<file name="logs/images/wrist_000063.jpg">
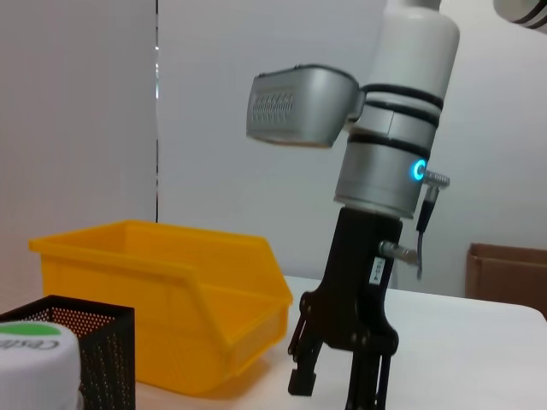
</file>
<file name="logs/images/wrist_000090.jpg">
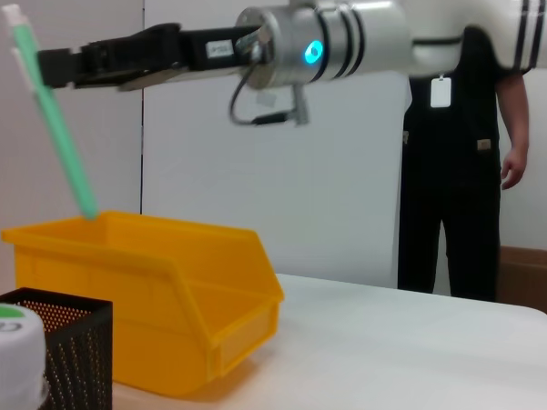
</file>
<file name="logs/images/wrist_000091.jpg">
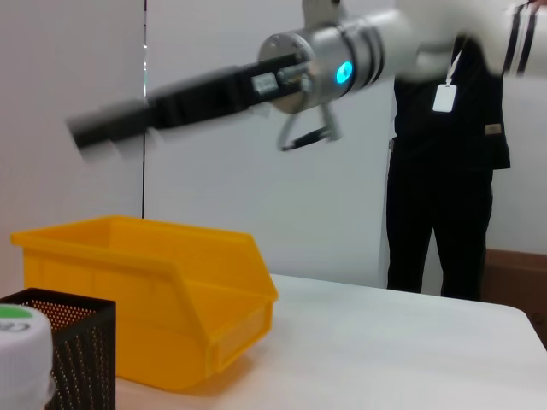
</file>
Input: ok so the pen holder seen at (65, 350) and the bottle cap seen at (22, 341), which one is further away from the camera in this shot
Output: The pen holder
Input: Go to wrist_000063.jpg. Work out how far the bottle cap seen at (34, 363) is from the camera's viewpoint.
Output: Roughly 12.0 centimetres
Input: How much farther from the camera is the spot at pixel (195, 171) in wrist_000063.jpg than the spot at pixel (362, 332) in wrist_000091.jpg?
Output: 26.1 centimetres
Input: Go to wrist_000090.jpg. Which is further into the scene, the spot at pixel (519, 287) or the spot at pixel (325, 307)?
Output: The spot at pixel (519, 287)
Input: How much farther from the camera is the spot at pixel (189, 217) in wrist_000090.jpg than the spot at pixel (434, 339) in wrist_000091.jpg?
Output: 28.2 centimetres
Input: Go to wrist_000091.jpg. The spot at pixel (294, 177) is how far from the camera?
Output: Roughly 82.9 centimetres
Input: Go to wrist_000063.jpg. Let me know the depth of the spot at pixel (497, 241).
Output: Roughly 259.8 centimetres
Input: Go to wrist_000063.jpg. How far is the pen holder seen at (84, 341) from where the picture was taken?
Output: Roughly 30.2 centimetres
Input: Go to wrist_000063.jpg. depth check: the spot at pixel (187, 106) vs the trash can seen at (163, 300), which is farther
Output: The spot at pixel (187, 106)
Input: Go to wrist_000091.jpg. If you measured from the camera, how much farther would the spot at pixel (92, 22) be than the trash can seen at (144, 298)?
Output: Roughly 28.0 centimetres
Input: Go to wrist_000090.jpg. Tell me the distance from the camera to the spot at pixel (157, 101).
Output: Roughly 86.6 centimetres
